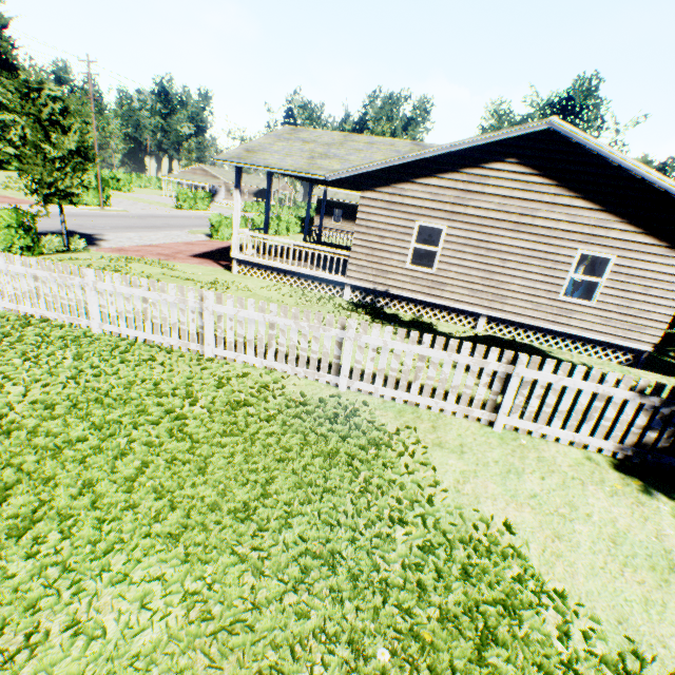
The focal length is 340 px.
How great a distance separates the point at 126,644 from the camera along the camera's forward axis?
2.16m

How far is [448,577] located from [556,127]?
36.9 feet

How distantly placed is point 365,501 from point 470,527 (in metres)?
1.08

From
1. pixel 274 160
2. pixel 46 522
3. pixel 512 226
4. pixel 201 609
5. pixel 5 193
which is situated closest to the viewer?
pixel 201 609

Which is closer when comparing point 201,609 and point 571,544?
point 201,609

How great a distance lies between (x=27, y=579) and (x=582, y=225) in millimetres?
13340

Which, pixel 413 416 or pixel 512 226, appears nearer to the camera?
pixel 413 416

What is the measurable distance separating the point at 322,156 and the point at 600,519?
13.4 meters

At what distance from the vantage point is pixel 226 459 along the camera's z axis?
12.0ft

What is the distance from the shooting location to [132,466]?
343 centimetres

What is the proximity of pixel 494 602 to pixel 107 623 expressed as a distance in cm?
281

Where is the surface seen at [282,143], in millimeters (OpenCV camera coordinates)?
(-2326, -8131, 14180)

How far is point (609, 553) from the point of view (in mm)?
3357

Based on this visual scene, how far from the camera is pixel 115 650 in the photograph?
2.12 meters

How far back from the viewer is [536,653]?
2.41 m

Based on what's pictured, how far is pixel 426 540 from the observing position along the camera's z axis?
3.13m

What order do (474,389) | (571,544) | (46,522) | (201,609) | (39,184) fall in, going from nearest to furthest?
(201,609) → (46,522) → (571,544) → (474,389) → (39,184)

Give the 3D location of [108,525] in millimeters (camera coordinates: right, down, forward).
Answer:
(-1953, 1603, 2873)

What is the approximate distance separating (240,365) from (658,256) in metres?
12.1

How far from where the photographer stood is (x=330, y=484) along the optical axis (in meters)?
3.60

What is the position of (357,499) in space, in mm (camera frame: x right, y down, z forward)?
(201, 1666, 3473)

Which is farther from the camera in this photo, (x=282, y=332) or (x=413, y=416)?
(x=282, y=332)

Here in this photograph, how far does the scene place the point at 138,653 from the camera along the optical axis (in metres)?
2.10
